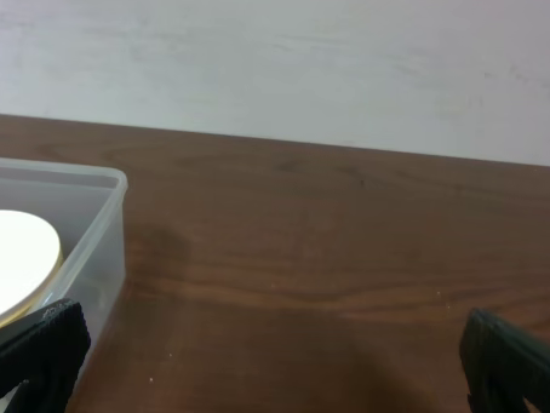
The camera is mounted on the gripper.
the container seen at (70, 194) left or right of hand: left
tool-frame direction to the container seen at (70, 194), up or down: down
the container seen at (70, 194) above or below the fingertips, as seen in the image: above
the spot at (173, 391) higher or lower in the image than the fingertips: lower
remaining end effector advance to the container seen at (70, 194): 7.9 inches
